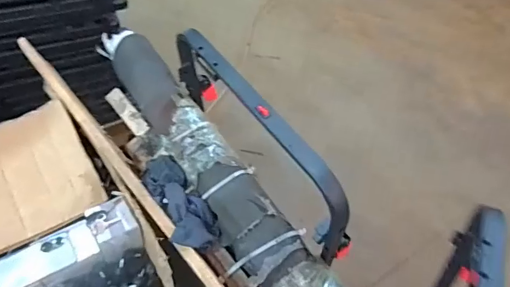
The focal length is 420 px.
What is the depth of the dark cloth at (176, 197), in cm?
79.3
